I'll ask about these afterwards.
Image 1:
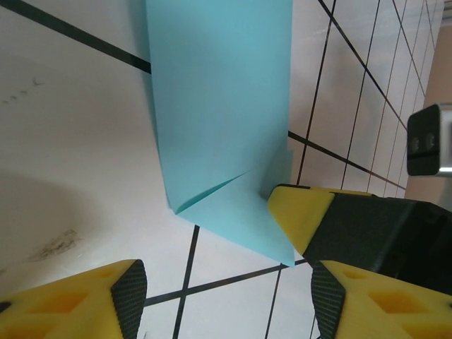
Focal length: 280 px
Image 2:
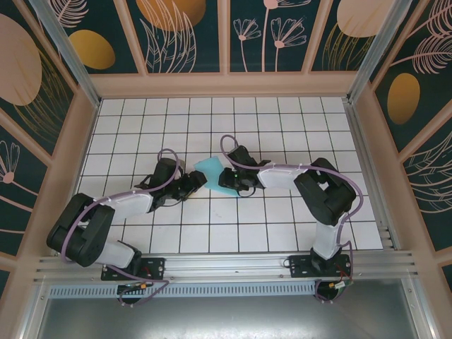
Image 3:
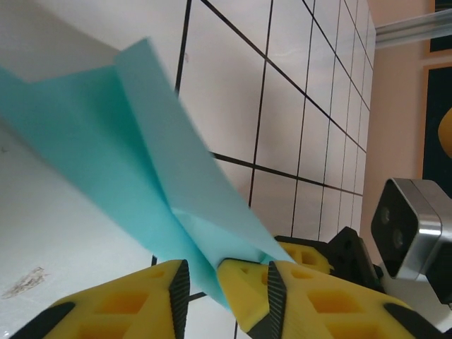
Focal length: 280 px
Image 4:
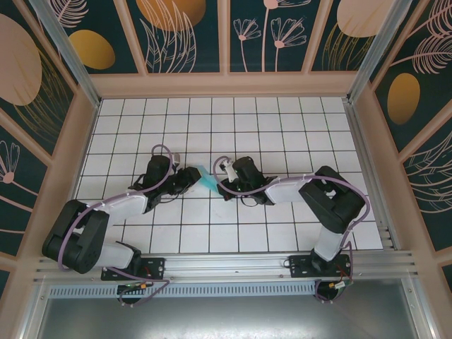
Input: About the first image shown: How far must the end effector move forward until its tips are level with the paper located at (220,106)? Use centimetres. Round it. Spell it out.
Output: Seven centimetres.
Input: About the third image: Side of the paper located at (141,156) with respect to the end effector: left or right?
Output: Left.
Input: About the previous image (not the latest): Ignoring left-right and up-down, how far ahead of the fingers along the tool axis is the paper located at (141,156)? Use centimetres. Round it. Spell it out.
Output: Seven centimetres.
